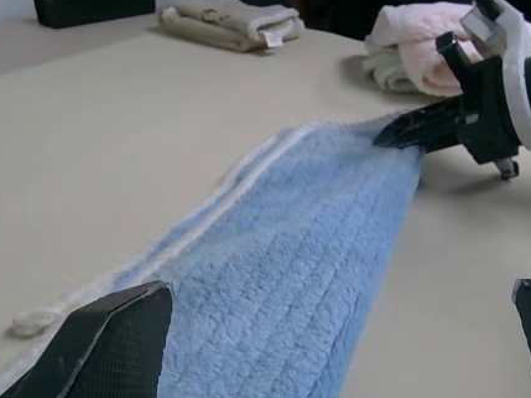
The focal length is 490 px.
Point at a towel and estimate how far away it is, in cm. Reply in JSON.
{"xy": [218, 20], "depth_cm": 58.9}
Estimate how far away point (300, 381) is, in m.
0.177
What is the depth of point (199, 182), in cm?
31.6
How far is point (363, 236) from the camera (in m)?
0.254
